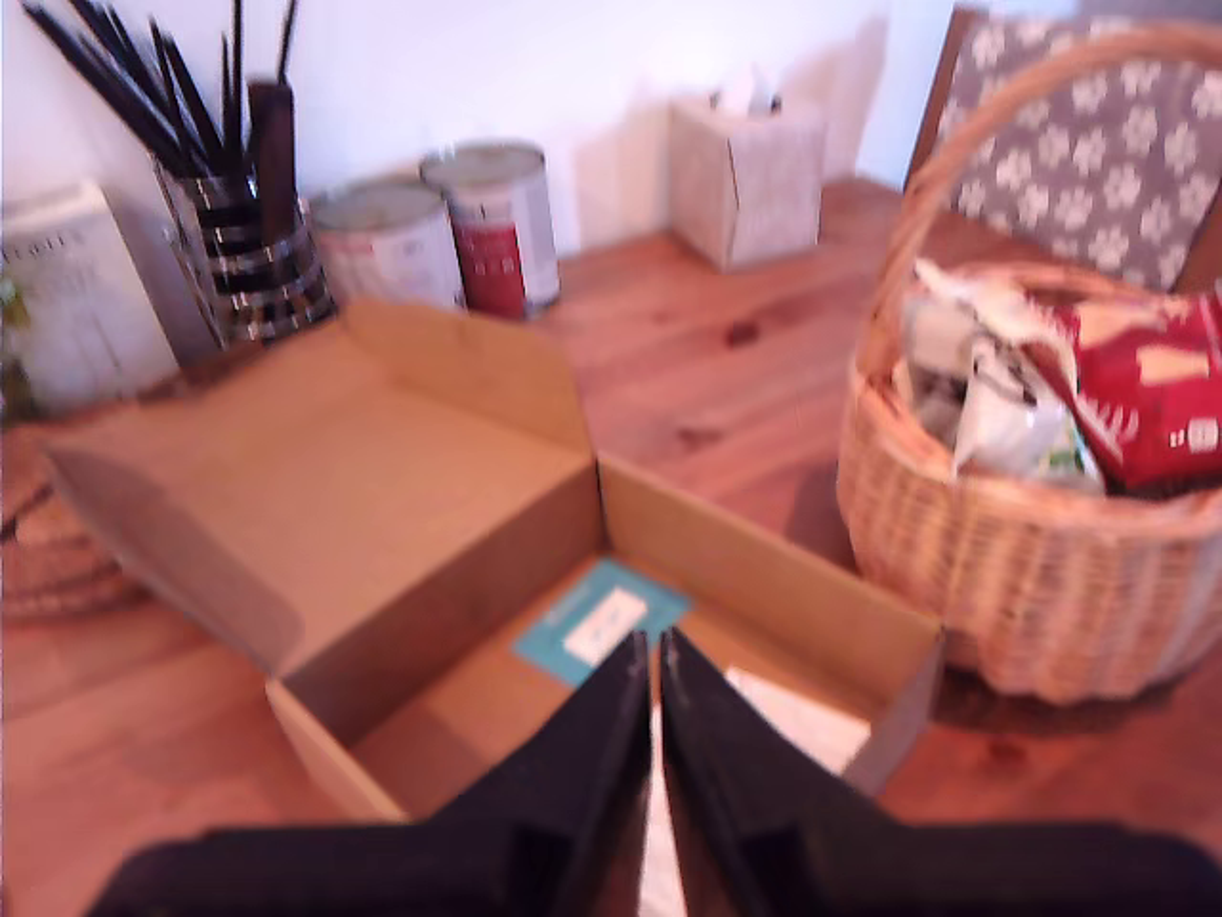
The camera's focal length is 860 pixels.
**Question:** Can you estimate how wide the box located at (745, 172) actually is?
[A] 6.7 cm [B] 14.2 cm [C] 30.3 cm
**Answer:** B

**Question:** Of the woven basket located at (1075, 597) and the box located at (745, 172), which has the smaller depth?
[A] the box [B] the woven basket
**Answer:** B

